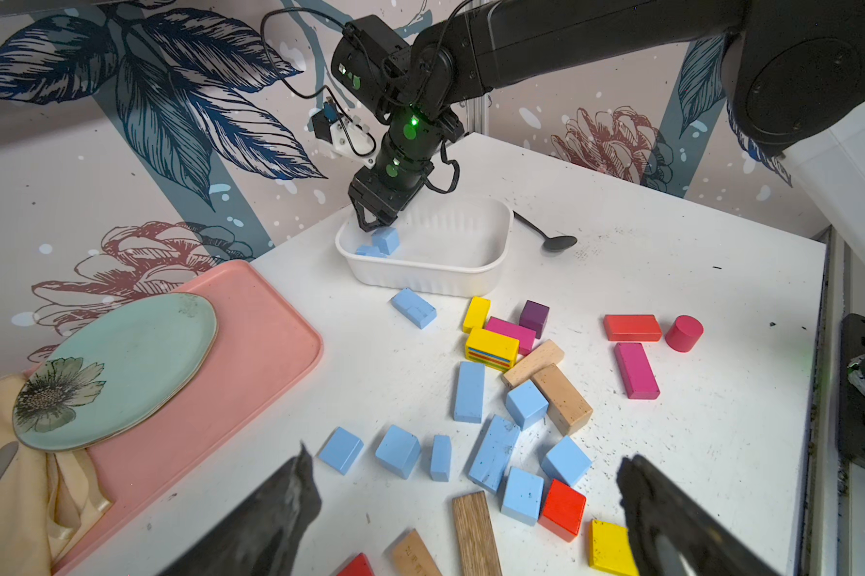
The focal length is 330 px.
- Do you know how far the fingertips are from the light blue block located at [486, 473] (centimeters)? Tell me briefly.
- Distance is 23.3 centimeters.
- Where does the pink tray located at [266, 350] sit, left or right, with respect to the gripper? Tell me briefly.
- From what I can see, left.
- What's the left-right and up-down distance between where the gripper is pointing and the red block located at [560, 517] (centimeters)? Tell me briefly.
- Go 7.8 centimeters right and 18.8 centimeters down.
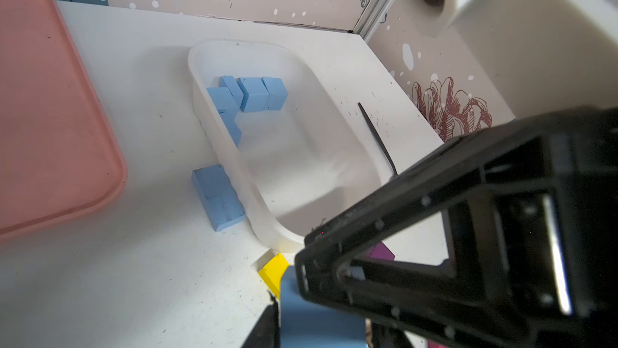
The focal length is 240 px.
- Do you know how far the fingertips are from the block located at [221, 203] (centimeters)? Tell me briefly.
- Distance is 17.8 centimeters.
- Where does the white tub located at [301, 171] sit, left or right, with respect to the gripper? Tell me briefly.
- From what I can see, left.
